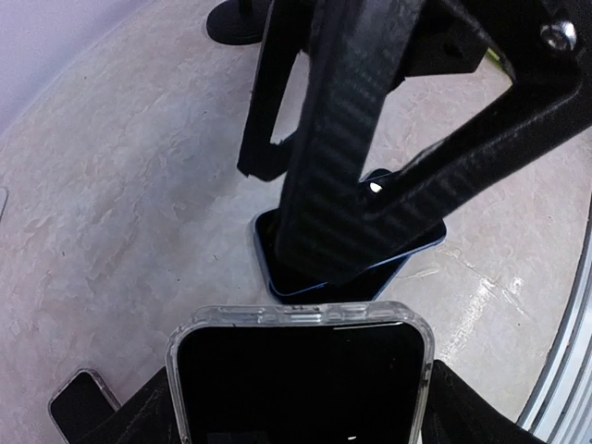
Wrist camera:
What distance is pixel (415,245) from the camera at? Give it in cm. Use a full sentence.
The range from the camera to pixel (415,245) is 24.8 cm.

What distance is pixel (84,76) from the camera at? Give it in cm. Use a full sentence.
The range from the camera to pixel (84,76) is 36.8 cm.

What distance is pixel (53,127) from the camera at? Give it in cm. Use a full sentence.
The range from the camera to pixel (53,127) is 33.6 cm.

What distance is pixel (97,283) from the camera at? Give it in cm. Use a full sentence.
The range from the camera to pixel (97,283) is 25.8 cm.

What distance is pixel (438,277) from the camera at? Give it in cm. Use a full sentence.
The range from the camera to pixel (438,277) is 25.1 cm.

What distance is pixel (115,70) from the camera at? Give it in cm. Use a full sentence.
The range from the camera to pixel (115,70) is 36.5 cm.

